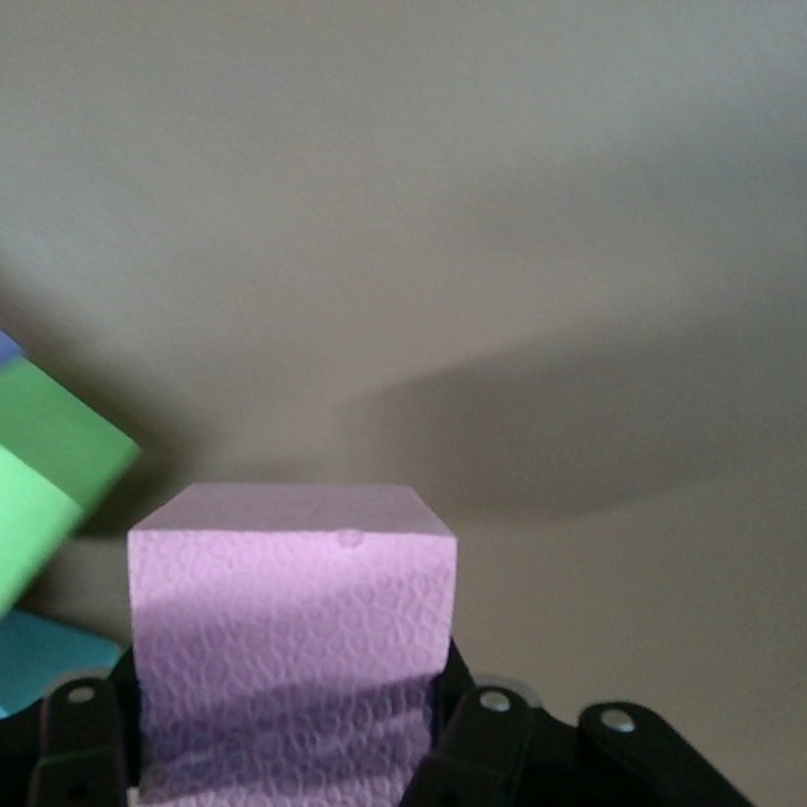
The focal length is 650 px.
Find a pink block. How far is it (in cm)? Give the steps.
Position in the image: (295, 604)
Opposite edges: (135, 645), (448, 645)
Span in the image = 448 - 135 = 313 px
Real span ~ 5.7 cm
Distance = focal length * real span / span in the image = 650 * 5.7 / 313 = 11.8 cm
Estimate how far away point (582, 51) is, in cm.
22.5
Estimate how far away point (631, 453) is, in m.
0.265
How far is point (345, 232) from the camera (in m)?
0.247
